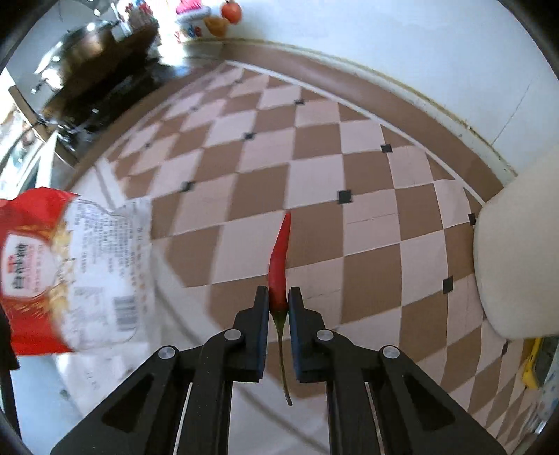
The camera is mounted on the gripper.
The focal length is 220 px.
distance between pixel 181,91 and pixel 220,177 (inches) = 8.3
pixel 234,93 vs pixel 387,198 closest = pixel 387,198
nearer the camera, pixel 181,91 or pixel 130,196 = pixel 130,196
